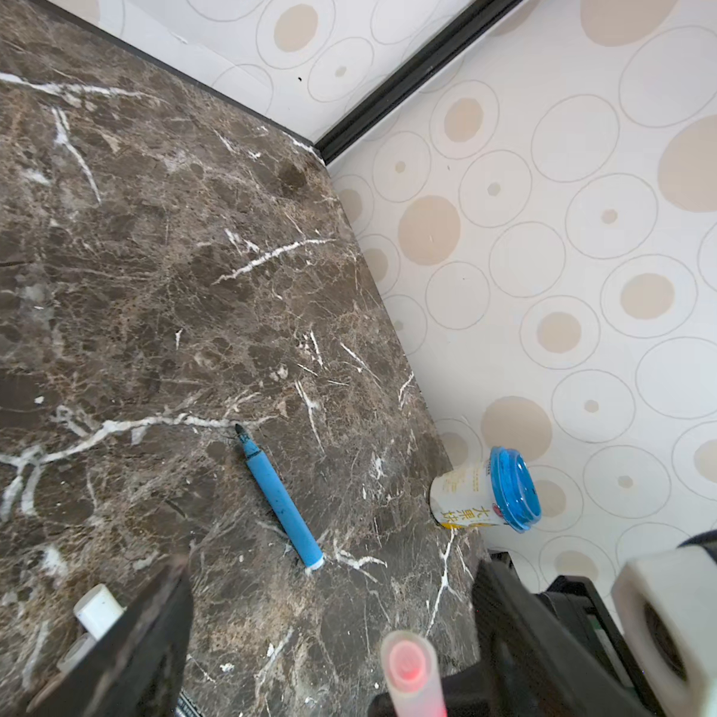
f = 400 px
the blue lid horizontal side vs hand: Right.
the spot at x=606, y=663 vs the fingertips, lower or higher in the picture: Lower.
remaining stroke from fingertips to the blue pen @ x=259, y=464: 174mm.
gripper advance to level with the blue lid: 288mm.
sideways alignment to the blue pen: Left 54mm.
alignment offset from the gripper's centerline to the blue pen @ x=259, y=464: Left 54mm and down 115mm.
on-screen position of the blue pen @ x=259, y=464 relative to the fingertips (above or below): Above.
